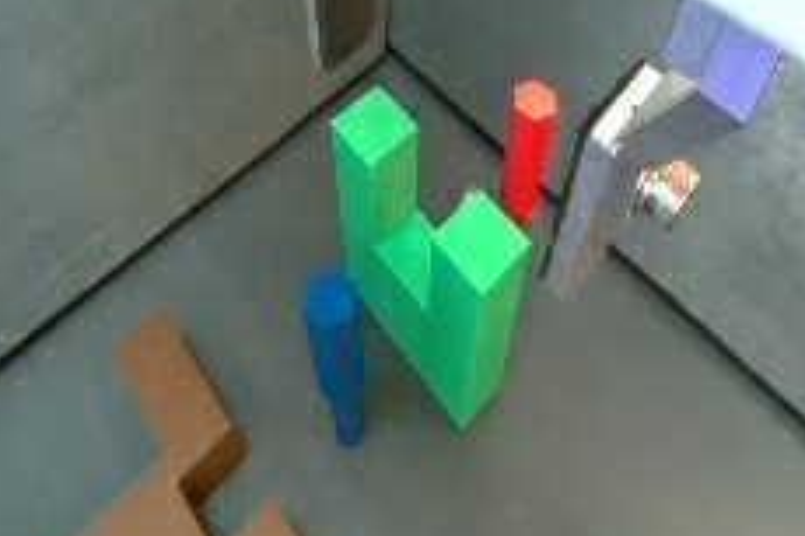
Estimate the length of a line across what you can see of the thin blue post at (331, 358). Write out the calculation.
Real span ≈ 2.1 cm
Edges: (313, 362), (361, 353)
Span in pixels = √((361 − 313)² + (362 − 353)²) = 49 px
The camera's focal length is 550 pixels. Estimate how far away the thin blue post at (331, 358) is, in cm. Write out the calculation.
Depth = focal length × real span ÷ span in pixels = 550 × 2.1 ÷ 49 = 23.6 cm
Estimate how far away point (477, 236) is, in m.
0.230
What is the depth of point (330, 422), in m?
0.297
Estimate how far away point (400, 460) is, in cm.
28.7
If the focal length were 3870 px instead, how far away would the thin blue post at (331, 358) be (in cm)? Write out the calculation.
Depth = focal length × real span ÷ span in pixels = 3870 × 2.1 ÷ 49 = 165.9 cm
